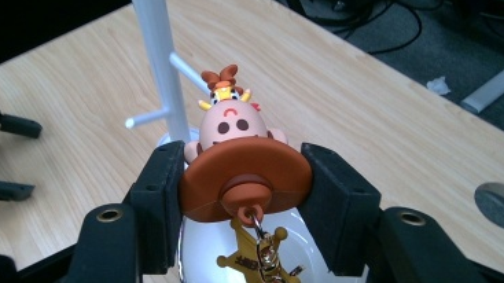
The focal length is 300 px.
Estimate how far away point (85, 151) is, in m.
0.337
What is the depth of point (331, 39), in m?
0.414
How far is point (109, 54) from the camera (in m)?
0.425
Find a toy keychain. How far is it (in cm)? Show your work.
Position in the image: (245, 180)
Opposite edges: (180, 187), (302, 200)
Size in the image = √((302 − 180)² + (200 − 187)²) = 123 px
True size ≈ 4.0 cm
Depth = focal length × true size / size in the image = 300 × 4.0 / 123 = 9.8 cm
